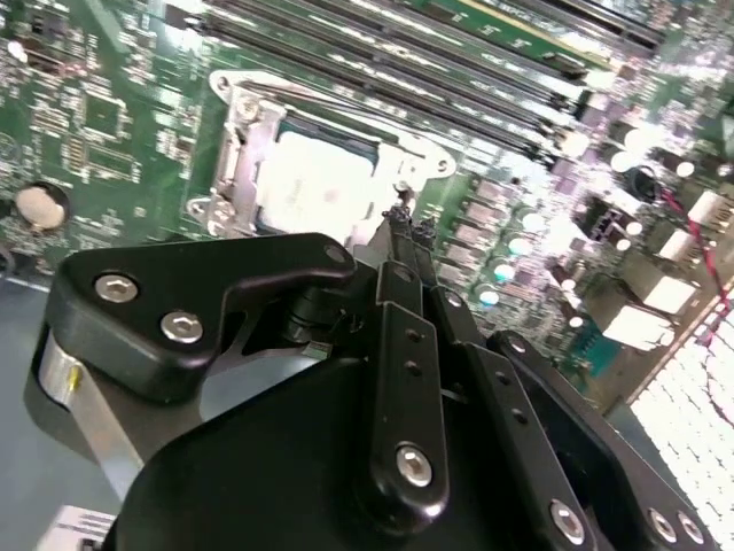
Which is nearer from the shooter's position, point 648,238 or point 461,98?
point 461,98

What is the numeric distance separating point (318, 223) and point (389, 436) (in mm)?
142

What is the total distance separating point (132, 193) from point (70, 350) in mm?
152

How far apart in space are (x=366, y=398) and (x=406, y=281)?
0.156 feet

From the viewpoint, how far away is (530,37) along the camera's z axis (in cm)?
14.8

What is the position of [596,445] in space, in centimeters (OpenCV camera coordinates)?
(4.7, 3.5, 9.2)

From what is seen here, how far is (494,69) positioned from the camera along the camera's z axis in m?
0.171

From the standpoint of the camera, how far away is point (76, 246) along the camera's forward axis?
216 millimetres

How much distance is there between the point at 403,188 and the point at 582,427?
12.3 centimetres

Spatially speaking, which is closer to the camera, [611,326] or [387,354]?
[387,354]

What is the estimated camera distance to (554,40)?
0.483 ft

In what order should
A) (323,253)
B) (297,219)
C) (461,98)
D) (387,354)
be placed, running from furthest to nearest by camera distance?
(297,219), (461,98), (323,253), (387,354)

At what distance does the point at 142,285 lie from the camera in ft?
0.243

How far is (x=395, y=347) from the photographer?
85mm

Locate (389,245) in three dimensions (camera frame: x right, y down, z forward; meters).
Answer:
(0.007, -0.009, 0.141)

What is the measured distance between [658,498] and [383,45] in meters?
0.159

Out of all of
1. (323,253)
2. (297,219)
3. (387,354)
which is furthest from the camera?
(297,219)

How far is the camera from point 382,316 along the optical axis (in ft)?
0.309

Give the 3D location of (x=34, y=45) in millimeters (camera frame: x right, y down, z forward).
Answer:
(-122, -84, 166)

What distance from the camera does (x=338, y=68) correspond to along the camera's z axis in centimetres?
17.2

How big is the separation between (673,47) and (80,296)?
0.206 meters

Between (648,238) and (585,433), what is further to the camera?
(648,238)

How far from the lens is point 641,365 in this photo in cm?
20.3
